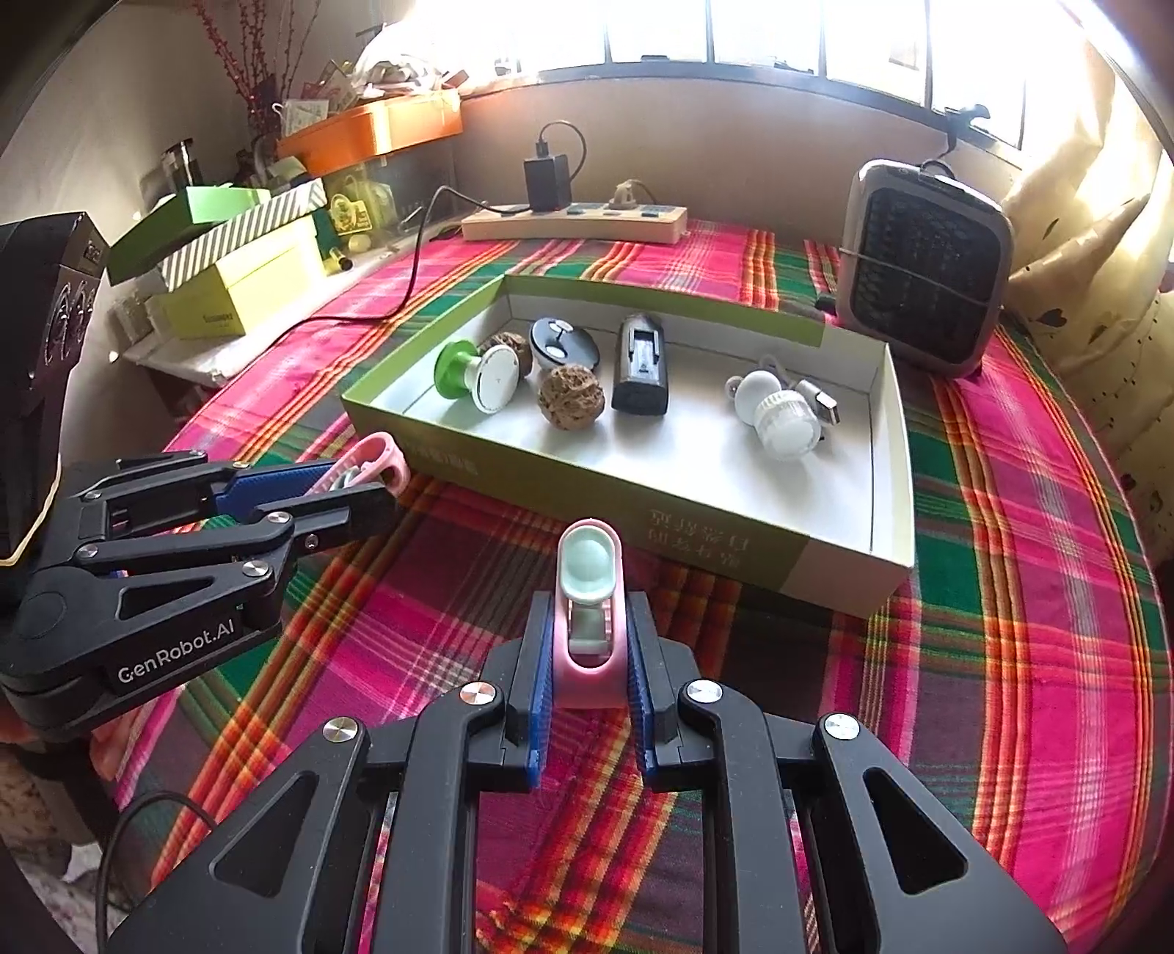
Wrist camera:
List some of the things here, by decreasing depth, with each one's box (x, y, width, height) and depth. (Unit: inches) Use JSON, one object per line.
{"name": "black power adapter", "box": [524, 139, 48, 73], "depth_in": 15.8}
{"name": "white power strip", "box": [462, 203, 226, 41], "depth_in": 15.2}
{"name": "yellow box", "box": [158, 216, 167, 123], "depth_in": 13.9}
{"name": "black round object", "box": [529, 318, 71, 54], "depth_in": 9.0}
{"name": "brown walnut", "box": [479, 332, 54, 45], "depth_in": 9.0}
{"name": "green and white knob", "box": [434, 340, 85, 74], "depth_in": 8.2}
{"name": "black electronic device", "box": [611, 313, 58, 103], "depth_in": 7.9}
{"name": "brown walnut", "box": [538, 364, 67, 67], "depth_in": 7.5}
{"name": "green and white box", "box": [343, 275, 571, 341], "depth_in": 6.4}

